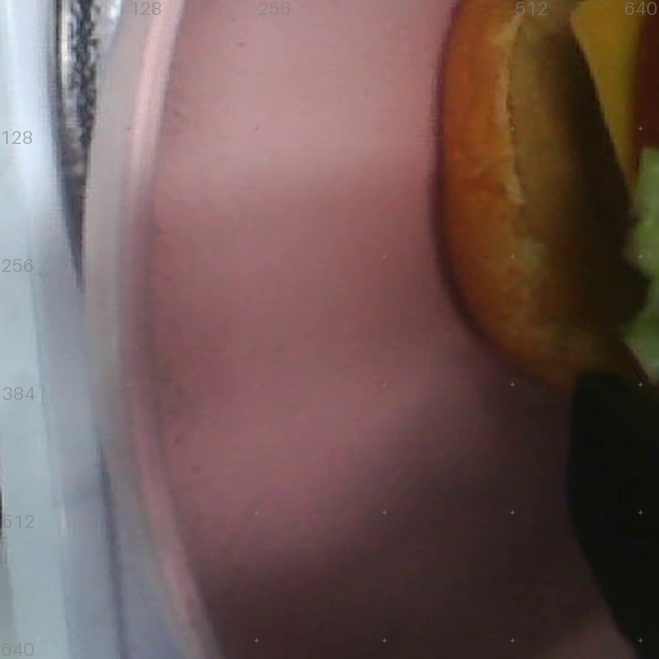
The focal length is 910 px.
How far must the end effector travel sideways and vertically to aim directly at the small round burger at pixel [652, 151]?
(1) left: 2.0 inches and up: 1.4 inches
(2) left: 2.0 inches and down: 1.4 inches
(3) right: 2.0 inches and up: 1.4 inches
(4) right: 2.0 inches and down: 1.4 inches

(3)

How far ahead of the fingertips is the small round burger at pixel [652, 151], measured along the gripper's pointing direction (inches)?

0.6 inches

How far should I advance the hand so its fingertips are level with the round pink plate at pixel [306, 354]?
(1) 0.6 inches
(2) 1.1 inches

(2)

